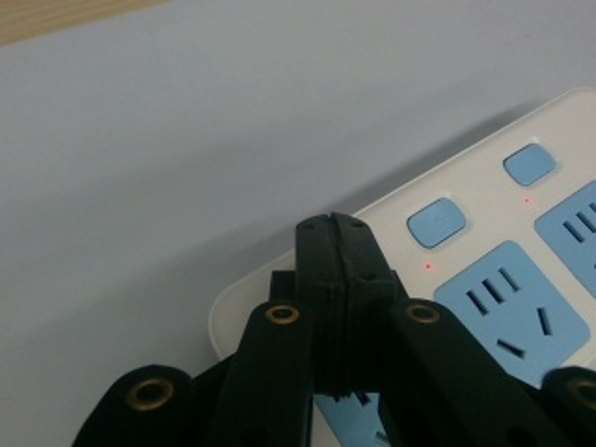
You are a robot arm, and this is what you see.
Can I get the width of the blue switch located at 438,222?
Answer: 11 millimeters
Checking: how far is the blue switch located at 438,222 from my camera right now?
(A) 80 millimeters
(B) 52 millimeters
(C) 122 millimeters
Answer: C
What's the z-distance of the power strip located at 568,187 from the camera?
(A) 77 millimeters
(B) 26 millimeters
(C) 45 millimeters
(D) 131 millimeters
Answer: D
